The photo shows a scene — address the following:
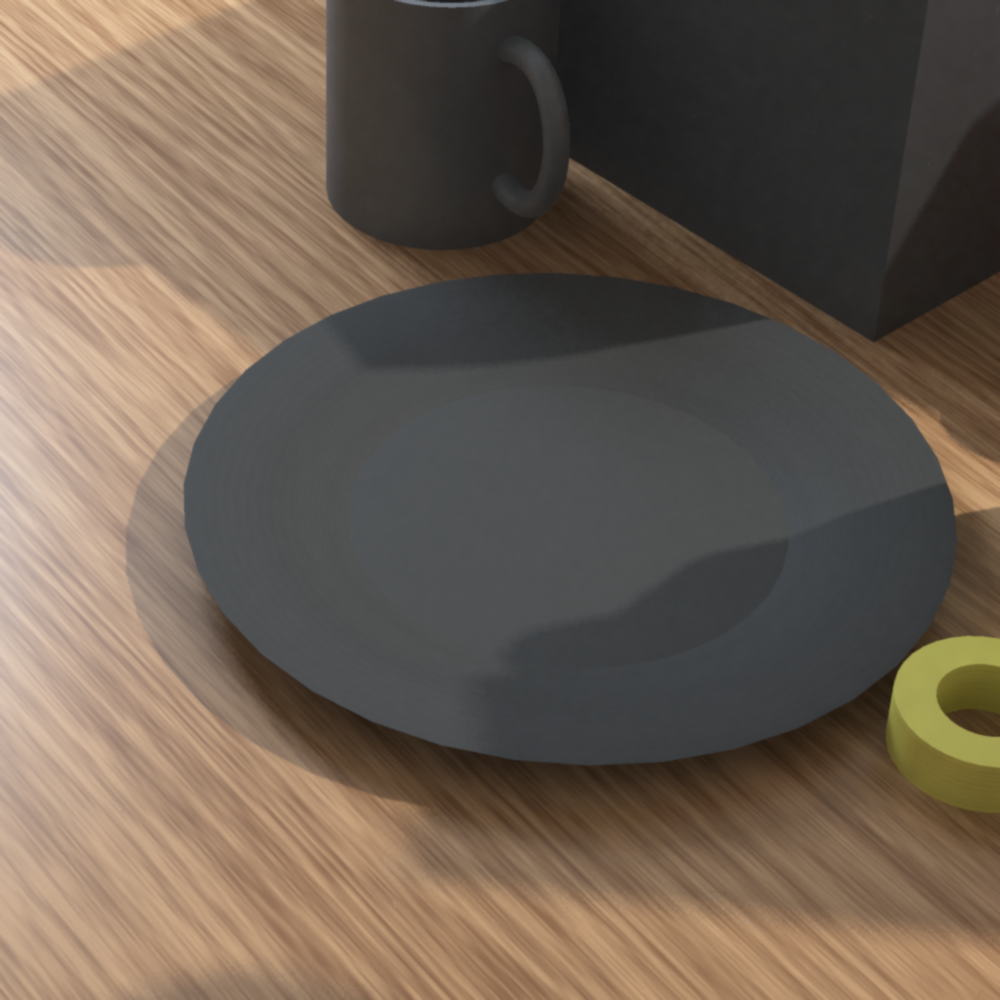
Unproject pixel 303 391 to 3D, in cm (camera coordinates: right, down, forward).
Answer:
(-6.8, -3.7, 92.2)

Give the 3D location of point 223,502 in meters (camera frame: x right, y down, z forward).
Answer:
(-0.090, 0.001, 0.871)

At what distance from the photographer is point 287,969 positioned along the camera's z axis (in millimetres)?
738

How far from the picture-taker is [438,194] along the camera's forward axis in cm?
99.9

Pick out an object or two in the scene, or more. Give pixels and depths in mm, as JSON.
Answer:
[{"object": "plate", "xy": [570, 518], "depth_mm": 888}]

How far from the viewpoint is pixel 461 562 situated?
0.87 metres

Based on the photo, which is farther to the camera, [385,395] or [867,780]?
[385,395]

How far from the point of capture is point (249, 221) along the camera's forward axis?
102.4 cm

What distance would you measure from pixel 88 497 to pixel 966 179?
0.34 m

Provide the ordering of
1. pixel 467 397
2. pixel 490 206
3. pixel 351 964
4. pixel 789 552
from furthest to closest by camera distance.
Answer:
1. pixel 490 206
2. pixel 467 397
3. pixel 789 552
4. pixel 351 964

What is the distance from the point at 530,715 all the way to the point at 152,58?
1.409ft

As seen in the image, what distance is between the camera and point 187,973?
73.5 centimetres

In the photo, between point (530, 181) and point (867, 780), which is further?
point (530, 181)

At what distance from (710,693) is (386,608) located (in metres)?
0.11

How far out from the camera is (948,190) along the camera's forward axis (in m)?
0.96

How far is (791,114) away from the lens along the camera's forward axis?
96.3 cm

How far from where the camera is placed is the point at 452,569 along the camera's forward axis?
2.838 feet

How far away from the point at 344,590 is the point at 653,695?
10.7 centimetres
